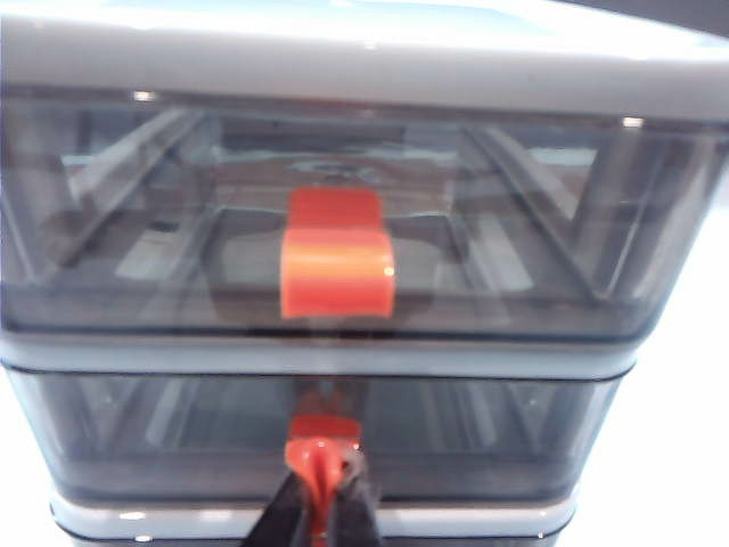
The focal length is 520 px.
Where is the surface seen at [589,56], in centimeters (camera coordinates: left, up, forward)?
(-3.2, 3.3, 7.8)

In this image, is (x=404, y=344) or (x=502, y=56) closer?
(x=502, y=56)

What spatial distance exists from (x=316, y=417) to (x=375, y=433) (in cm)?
1.5

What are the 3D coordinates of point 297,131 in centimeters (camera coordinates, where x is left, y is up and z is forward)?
(1.2, 2.2, 8.0)

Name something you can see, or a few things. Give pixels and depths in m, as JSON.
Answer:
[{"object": "drawer", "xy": [338, 305], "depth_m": 0.080}]

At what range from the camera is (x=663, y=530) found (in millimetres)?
188

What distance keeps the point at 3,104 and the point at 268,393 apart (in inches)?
2.59

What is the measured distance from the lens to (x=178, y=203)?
0.09m

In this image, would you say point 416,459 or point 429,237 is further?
point 416,459

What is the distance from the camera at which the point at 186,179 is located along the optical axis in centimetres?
8.3

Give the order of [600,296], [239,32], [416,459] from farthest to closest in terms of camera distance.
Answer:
[416,459] → [600,296] → [239,32]

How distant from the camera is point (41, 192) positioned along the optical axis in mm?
83

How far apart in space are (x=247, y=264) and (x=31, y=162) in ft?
0.12

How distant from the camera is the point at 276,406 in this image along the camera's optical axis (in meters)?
0.11

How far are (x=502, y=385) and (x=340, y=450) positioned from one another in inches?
1.45

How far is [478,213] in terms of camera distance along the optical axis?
9.0 cm

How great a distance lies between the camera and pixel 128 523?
119mm

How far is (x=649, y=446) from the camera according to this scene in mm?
224
